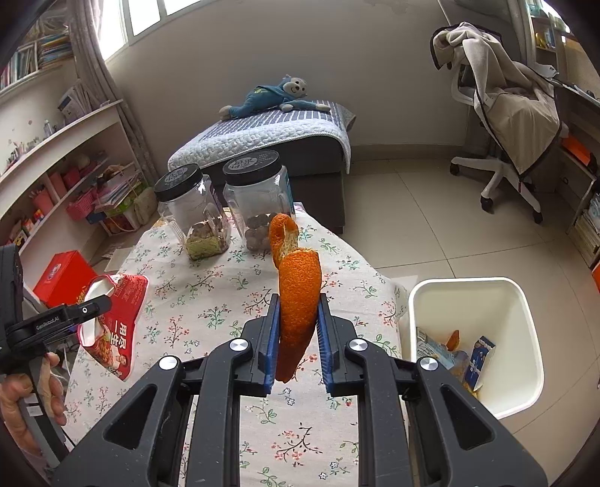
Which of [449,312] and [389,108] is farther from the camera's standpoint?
[389,108]

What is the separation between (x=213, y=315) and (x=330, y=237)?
0.25m

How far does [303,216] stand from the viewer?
1.563 feet

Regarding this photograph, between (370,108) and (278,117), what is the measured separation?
61.3cm

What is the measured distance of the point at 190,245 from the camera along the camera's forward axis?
40.7 cm

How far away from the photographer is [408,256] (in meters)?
0.68

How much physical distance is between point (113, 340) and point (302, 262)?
0.844 feet

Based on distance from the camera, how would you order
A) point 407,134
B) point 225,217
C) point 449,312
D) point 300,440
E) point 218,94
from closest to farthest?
1. point 300,440
2. point 449,312
3. point 225,217
4. point 218,94
5. point 407,134

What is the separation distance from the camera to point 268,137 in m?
0.57

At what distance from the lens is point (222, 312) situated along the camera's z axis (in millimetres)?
335

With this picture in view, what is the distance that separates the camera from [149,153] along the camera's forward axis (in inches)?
45.16

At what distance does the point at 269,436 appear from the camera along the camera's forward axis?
0.20 m

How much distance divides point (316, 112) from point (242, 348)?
73.0 cm

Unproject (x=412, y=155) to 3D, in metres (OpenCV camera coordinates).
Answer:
(0.639, -0.510, 1.141)

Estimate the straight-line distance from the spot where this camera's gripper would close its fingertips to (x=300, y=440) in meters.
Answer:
0.19

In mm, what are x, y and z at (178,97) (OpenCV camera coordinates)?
(-663, -803, 941)

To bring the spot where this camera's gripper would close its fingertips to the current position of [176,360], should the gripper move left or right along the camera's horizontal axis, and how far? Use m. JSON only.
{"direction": "left", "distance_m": 0.043}

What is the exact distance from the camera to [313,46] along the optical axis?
788 mm

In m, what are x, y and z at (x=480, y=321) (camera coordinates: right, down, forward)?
(0.345, 0.147, 0.325)

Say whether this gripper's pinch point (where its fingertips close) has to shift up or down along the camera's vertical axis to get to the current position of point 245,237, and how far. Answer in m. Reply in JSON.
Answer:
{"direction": "up", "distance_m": 0.050}

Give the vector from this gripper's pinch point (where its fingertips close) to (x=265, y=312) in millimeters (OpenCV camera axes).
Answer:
(-52, 62, 195)

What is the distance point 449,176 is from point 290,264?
3.998 feet

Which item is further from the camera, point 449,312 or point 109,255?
point 109,255

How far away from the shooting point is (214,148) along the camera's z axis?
0.61 metres

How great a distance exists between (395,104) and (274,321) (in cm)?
126.1

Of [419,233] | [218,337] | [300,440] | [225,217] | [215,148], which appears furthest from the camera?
[419,233]

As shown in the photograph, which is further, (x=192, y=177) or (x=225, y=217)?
(x=225, y=217)
